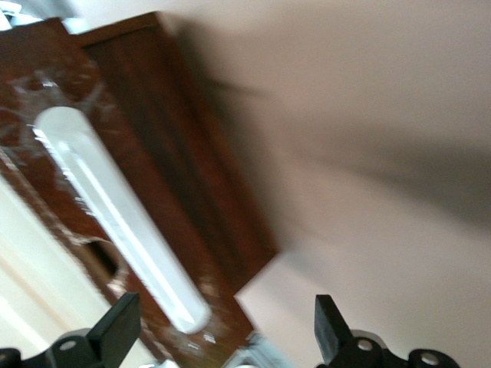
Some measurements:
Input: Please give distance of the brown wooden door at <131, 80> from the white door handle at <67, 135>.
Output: ~106 mm
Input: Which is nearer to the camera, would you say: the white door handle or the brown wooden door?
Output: The white door handle
